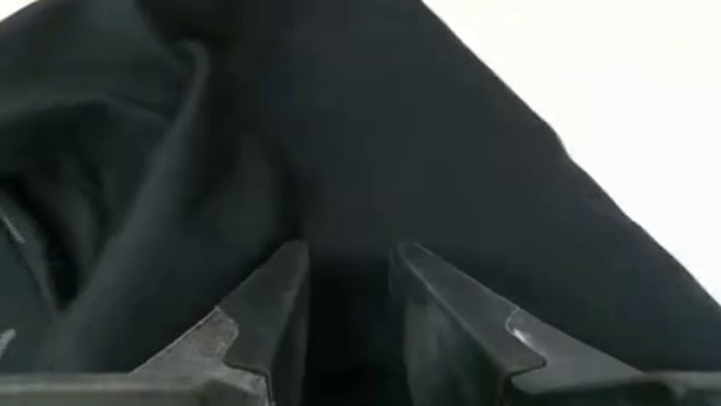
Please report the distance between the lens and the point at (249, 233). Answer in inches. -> 4.9 in
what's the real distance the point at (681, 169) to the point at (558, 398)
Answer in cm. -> 12.7 cm
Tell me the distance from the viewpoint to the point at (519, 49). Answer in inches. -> 6.7 in
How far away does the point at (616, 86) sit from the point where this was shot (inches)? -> 6.5 in
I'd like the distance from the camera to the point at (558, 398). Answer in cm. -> 5.2 cm
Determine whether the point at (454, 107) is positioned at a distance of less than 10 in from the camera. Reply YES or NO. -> YES
